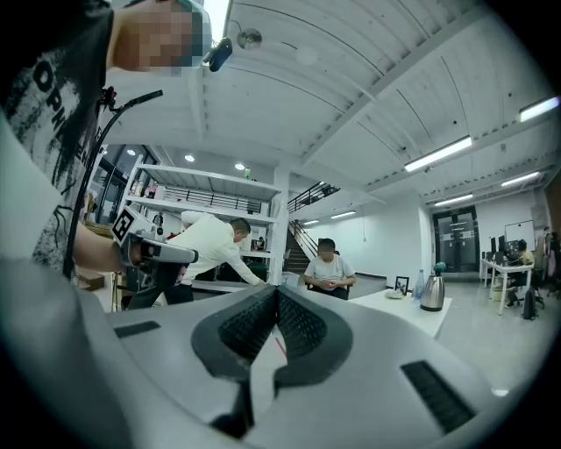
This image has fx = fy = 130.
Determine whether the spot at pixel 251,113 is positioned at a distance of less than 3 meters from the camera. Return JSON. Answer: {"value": true}
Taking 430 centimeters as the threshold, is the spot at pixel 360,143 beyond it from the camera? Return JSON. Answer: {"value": false}
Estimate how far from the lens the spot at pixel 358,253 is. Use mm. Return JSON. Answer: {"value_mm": 4392}
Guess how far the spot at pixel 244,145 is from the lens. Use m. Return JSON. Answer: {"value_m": 2.189}
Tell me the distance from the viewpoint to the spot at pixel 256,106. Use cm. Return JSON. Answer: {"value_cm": 147.4}
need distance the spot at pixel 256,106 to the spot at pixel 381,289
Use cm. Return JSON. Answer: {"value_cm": 521.1}
